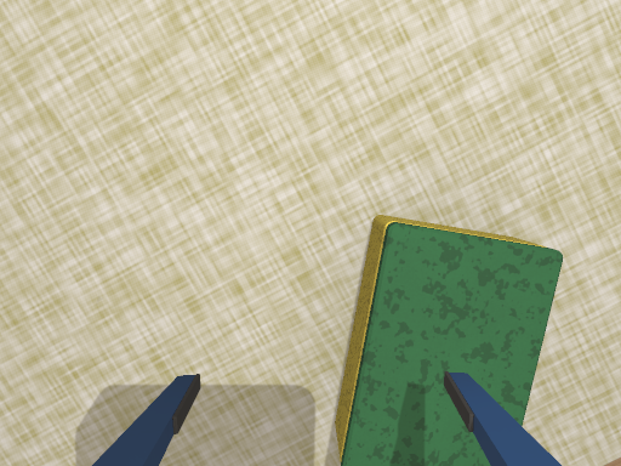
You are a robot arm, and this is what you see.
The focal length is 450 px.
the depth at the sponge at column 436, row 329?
about 0.153 m

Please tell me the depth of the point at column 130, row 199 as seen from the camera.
about 0.179 m

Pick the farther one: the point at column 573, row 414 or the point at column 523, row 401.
the point at column 573, row 414

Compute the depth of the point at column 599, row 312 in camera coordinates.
about 0.190 m

